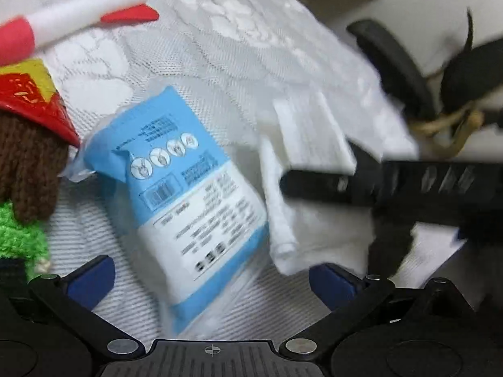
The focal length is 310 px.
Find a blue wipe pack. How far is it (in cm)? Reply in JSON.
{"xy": [198, 220], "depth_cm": 12.8}
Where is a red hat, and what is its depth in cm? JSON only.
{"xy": [23, 88], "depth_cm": 10.1}
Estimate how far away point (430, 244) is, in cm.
26.5
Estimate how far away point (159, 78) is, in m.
0.219
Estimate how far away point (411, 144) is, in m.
0.365
